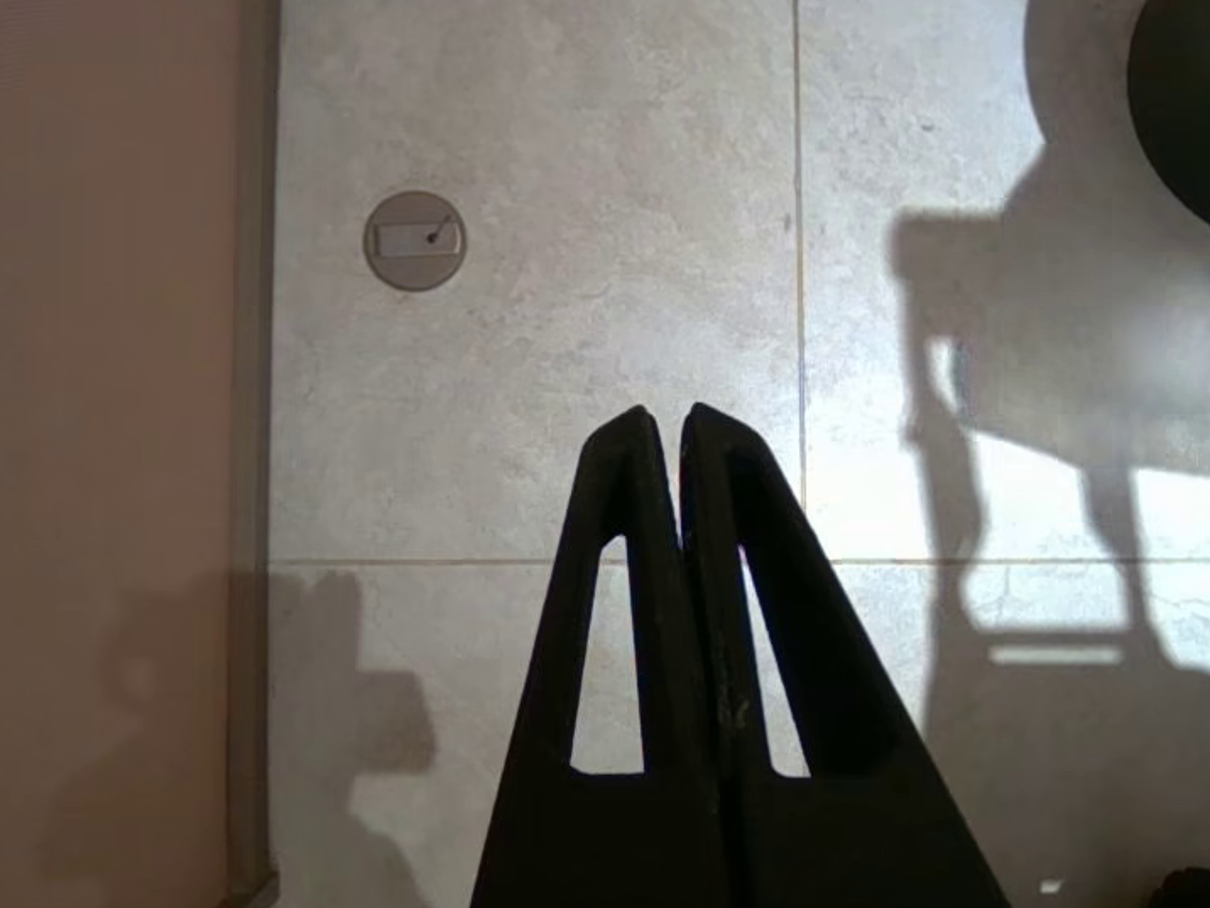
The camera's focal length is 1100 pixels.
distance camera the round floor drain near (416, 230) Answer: 63.0cm
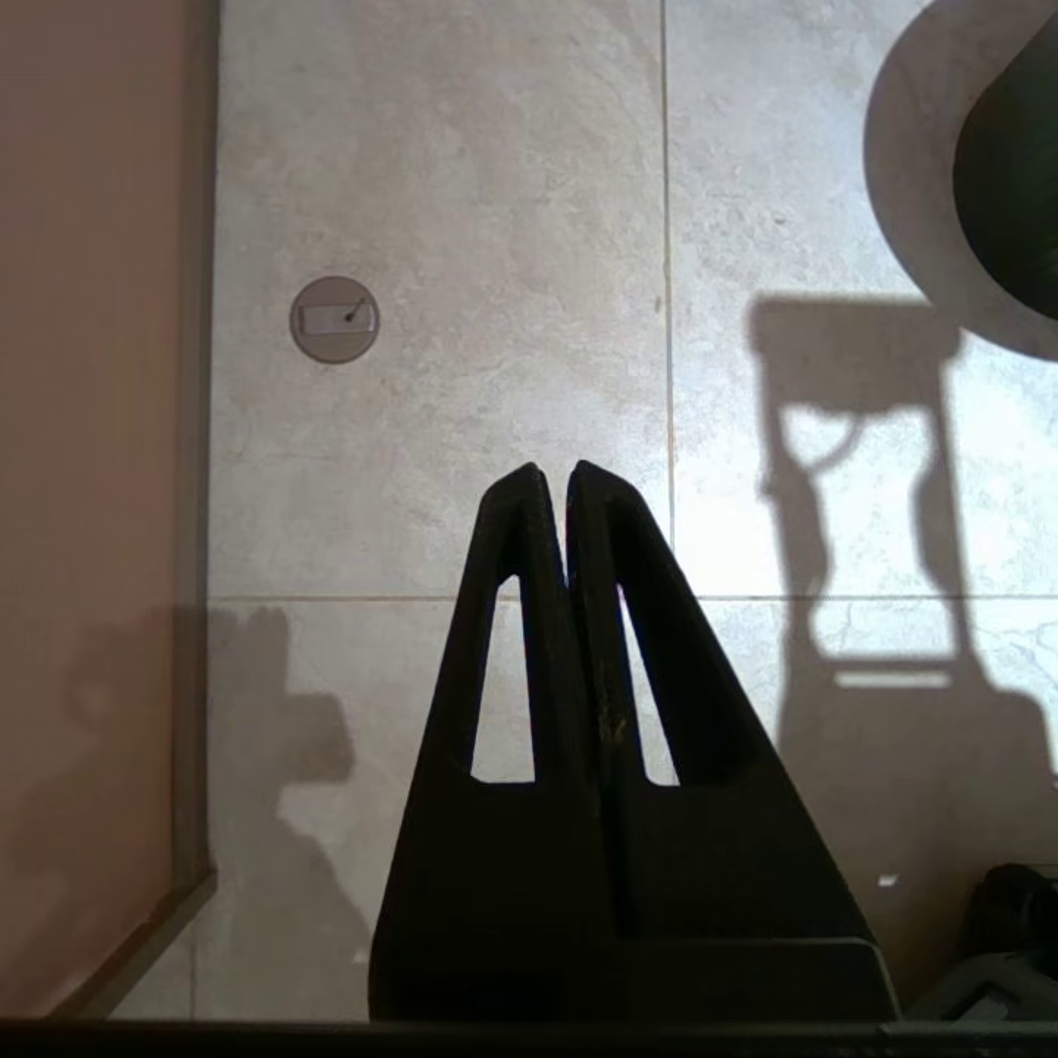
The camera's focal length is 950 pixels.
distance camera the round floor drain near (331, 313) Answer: 62.9cm
